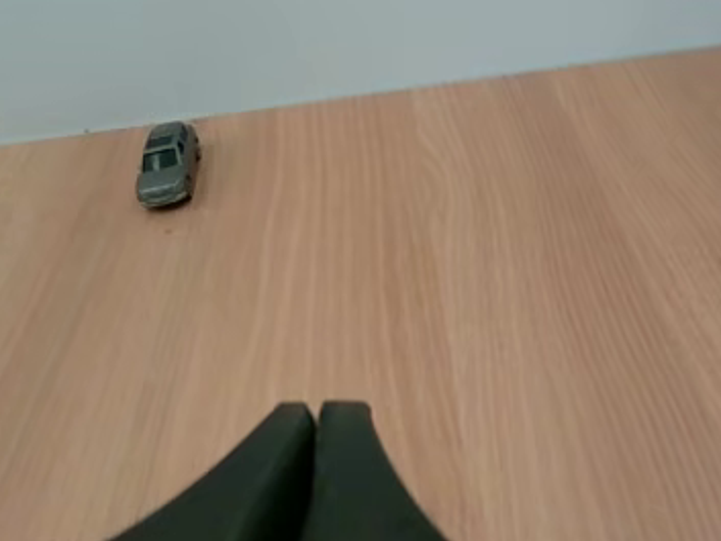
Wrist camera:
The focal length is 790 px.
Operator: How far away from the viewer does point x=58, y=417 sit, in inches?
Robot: ~12.2 inches
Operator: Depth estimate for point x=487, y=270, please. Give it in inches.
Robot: ~13.2 inches
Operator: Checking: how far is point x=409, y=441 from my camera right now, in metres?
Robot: ~0.273 metres
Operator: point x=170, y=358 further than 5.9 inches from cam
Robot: Yes
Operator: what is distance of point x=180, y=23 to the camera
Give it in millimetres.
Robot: ~453 millimetres
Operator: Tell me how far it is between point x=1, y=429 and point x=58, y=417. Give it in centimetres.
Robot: ~2.2 centimetres
